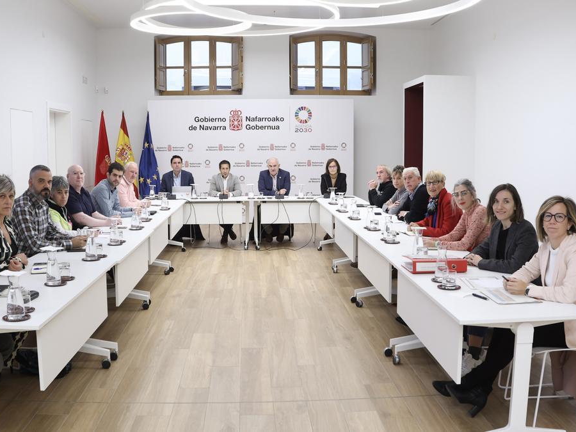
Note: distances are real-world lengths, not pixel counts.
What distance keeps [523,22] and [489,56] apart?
1081mm

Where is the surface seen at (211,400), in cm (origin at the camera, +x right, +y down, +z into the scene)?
(-45, 108, 338)

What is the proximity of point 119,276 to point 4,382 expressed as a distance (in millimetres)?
1067

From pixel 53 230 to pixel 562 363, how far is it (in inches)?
146

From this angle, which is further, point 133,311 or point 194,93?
point 194,93

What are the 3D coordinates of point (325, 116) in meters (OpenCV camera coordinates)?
(0.67, -1.78, 10.51)

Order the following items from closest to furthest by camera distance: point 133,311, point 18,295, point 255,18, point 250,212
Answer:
point 18,295 → point 133,311 → point 255,18 → point 250,212

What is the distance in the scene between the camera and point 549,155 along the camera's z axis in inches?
275

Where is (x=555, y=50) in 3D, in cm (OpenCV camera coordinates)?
(305, -189, 686)

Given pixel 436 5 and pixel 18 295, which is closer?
pixel 18 295

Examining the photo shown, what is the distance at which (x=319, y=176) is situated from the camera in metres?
10.7

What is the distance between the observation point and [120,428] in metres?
3.02

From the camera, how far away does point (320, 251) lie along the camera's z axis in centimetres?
812

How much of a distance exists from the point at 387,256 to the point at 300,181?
6439 mm

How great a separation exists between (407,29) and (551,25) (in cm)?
438

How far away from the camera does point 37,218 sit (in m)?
4.36

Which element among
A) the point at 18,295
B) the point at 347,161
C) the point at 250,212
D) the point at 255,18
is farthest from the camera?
the point at 347,161

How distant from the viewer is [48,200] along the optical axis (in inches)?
196

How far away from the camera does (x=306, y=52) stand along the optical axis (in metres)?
10.9

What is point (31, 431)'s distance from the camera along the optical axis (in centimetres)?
295

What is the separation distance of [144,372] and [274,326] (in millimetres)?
1301

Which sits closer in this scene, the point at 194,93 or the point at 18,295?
the point at 18,295

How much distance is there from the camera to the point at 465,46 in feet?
31.5
